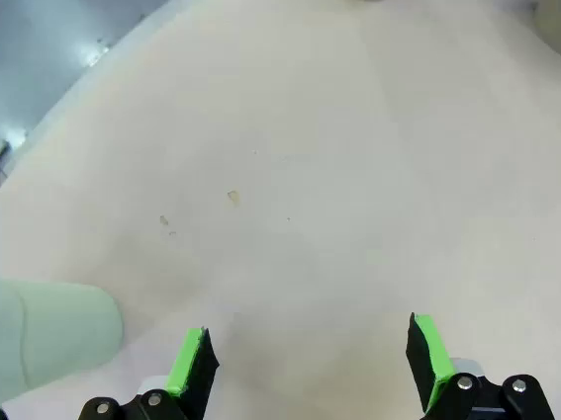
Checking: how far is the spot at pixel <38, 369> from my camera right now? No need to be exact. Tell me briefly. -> Looks like 6 inches.
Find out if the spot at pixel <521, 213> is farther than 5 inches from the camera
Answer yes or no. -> yes
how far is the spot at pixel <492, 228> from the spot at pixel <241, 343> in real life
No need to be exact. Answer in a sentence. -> It's about 8 inches.
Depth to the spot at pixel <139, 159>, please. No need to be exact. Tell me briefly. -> About 11 inches.
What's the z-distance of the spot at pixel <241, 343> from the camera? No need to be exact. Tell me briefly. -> 9 inches, roughly.
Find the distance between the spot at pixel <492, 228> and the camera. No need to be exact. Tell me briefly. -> 9 inches or so.
